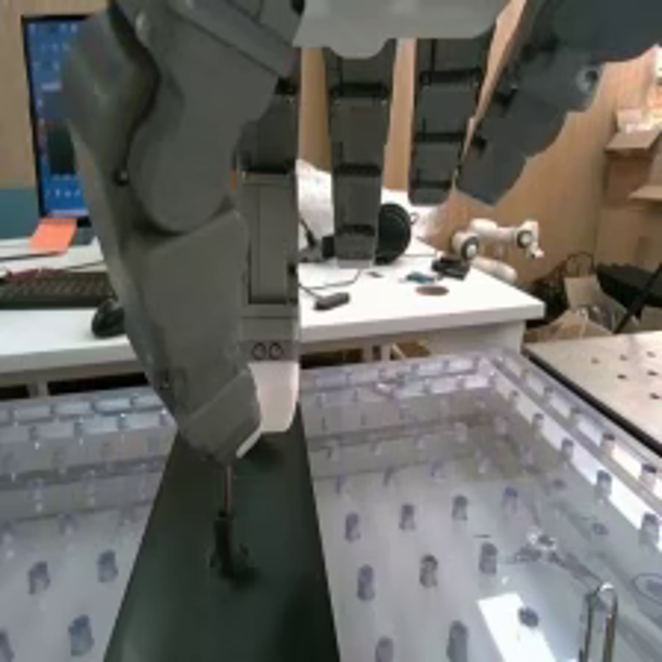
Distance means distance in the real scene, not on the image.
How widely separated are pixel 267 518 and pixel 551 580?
10.8 cm

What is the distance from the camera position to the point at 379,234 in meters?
0.869

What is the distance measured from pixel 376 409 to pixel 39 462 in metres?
0.188

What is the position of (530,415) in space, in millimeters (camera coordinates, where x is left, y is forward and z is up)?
(-117, 242, -39)

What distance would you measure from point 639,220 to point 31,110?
3.023 metres

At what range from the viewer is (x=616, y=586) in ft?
0.474

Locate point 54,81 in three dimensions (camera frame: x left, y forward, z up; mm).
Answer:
(577, 825, 384)

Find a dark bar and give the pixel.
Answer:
[237, 613]

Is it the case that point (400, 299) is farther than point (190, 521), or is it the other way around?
point (400, 299)

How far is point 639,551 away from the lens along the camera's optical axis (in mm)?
157

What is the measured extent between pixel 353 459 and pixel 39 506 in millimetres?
149

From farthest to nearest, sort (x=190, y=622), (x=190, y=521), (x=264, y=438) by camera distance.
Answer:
(x=264, y=438) > (x=190, y=521) > (x=190, y=622)

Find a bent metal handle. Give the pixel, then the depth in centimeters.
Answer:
(595,613), 9.0 centimeters

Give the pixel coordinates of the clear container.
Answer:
(441, 518)

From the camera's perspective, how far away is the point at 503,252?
2.717m

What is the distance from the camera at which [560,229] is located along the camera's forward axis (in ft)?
9.029

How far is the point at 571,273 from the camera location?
9.276ft

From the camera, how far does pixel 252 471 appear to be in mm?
189

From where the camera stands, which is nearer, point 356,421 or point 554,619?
point 554,619

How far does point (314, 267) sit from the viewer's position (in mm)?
869
